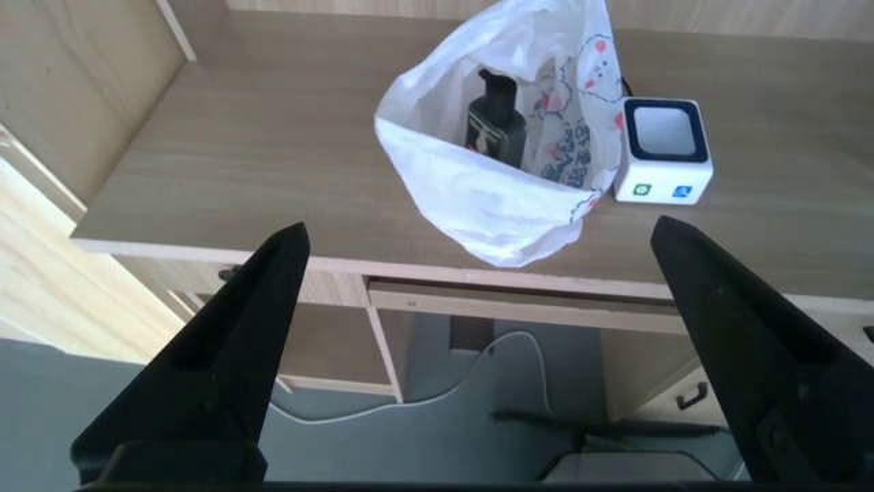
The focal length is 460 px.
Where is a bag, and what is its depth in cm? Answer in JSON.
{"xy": [508, 211], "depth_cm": 43.4}
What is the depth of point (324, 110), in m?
0.62
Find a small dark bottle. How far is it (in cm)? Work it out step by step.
Position in the image: (496, 122)
Edge pixels: (469, 112), (524, 122)
Span in the image = sqrt((524 - 469)^2 + (122 - 112)^2) = 56 px
True span ≈ 5.8 cm
Distance = focal length * true span / span in the image = 460 * 5.8 / 56 = 47.6 cm
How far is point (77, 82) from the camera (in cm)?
52.3
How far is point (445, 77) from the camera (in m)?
0.55
